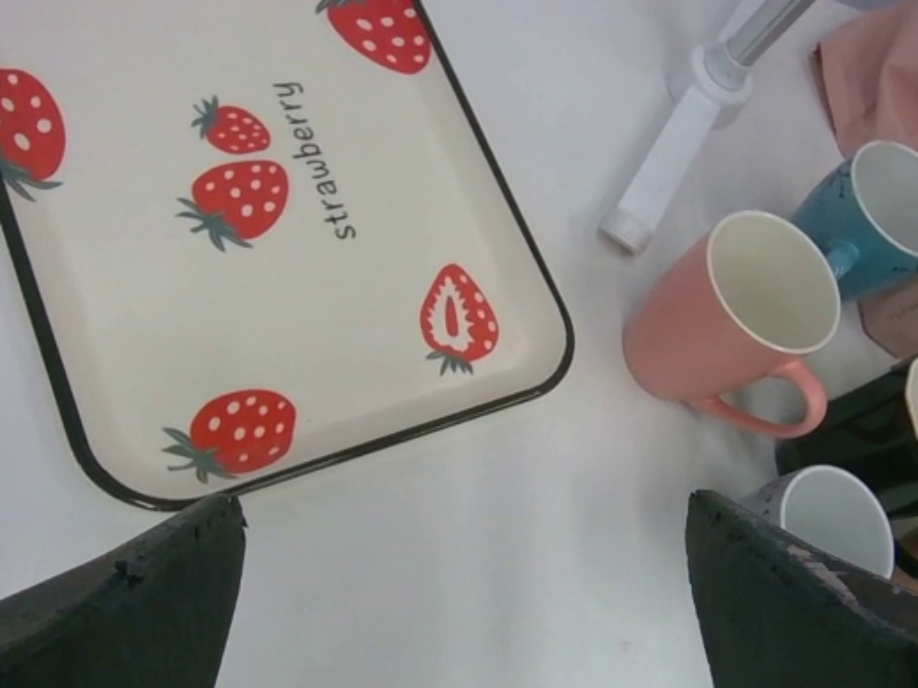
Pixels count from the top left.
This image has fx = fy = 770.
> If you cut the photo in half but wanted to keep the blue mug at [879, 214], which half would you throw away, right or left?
Left
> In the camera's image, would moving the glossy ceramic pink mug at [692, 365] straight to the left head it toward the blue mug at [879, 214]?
No
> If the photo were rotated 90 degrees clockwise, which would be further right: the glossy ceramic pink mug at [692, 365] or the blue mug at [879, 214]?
The blue mug
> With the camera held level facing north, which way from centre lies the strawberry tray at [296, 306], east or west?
West
